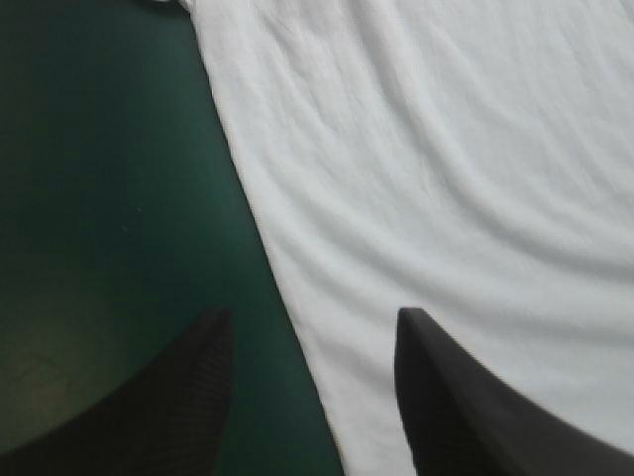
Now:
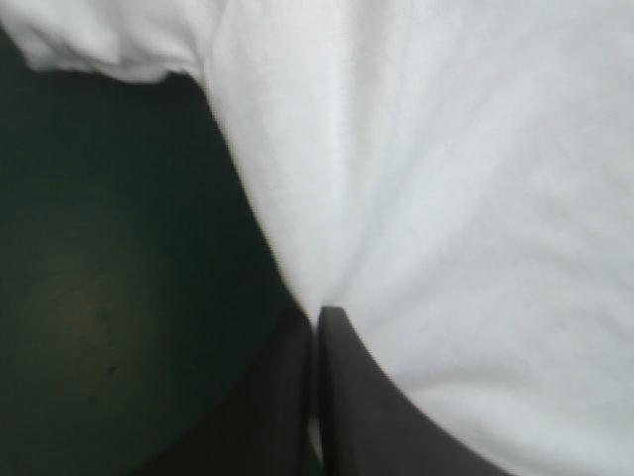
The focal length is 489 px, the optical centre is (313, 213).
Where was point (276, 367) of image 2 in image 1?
on the gripper
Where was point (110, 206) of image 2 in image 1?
[142, 105]
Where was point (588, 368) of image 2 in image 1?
[444, 217]
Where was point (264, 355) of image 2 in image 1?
on the gripper
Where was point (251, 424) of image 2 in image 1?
on the gripper
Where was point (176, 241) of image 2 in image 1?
[182, 129]
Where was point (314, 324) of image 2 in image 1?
on the gripper
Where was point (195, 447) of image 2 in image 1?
on the gripper
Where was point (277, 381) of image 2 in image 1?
on the gripper
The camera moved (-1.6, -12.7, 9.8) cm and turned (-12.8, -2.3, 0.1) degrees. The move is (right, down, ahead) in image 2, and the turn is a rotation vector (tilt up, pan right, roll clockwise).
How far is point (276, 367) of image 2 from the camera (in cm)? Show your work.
In image 1: it moves with the camera, so can't triangulate
Estimated depth ≈ 8.8 cm
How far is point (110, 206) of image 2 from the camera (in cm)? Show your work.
In image 1: (142, 105)
Lens distortion: small
With the camera's turn undone = (142, 105) rotated by (12.8, 2.3, -0.1) degrees = (151, -15)
Disparity in y = -15 - 206 = -221 px
Pixels from centre = -15 - 213 = -228 px
Depth = (focal length * move down - pixels from centre * move ahead) / disparity = (489 * (-12.7) - (-228) * 9.8) / (-221) = (-6210.3 - (-2234.4)) / (-221) = -3975.9 / (-221) = 18.0 cm
